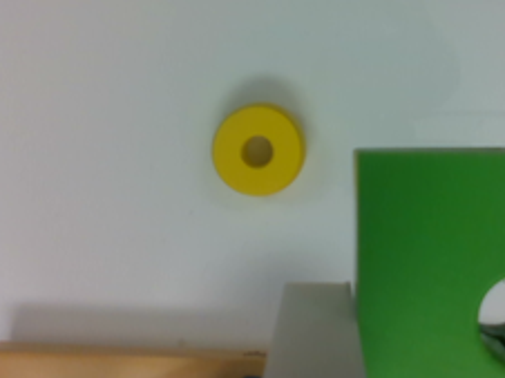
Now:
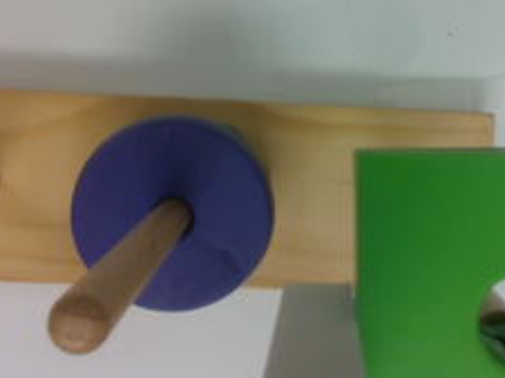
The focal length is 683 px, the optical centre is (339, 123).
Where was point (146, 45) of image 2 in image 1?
[225, 300]
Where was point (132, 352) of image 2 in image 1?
out of view
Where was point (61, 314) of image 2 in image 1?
out of view
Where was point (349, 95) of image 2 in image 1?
hidden
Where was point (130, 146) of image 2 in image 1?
out of view
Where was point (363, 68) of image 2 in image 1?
hidden
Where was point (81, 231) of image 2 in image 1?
out of view
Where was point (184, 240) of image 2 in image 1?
out of view
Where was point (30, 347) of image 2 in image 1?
out of view
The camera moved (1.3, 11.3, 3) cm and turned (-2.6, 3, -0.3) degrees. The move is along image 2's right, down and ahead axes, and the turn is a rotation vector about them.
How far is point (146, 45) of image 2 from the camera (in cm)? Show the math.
In image 1: (225, 300)
Lens distortion: small
Without the rotation = (225, 300) rotated by (2.6, -3, 0.3) degrees = (188, 268)
Disparity in y = 268 - 45 = 223 px
Pixels from centre = 268 - 123 = 145 px
Depth = (focal length · move down - pixels from centre · move ahead) / disparity = (683 · 11.3 - 145 · 3) / 223 = (7717.9 - 435) / 223 = 7282.9 / 223 = 32.7 cm
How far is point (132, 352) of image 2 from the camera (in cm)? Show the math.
In image 1: out of view, so can't triangulate
Estimated depth ≈ 33.9 cm
